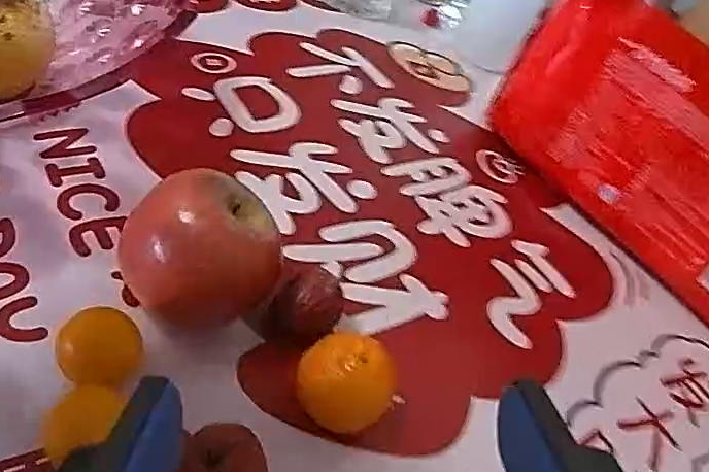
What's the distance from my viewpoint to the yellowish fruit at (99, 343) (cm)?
21.6
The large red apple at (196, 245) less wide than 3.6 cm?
No
